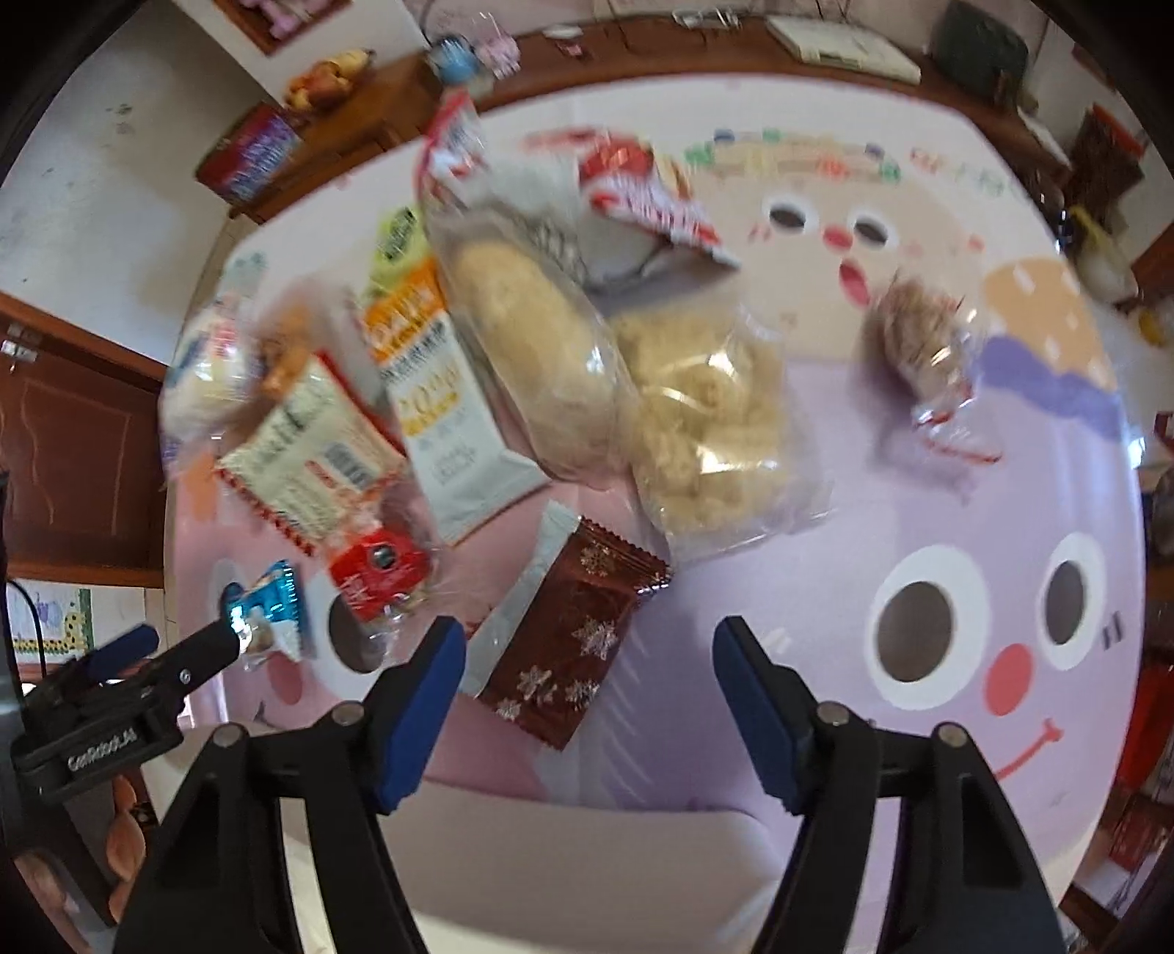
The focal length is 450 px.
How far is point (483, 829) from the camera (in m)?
0.155
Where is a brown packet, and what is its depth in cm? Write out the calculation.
Location: (544, 650)
Endpoints: (506, 596), (614, 657)
Size in the image = sqrt((614 - 506)^2 + (657 - 596)^2) = 124 px
Actual size: about 4.4 cm
Depth = focal length * actual size / size in the image = 450 * 4.4 / 124 = 16.0 cm
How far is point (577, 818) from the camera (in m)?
0.148
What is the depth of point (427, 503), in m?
0.178
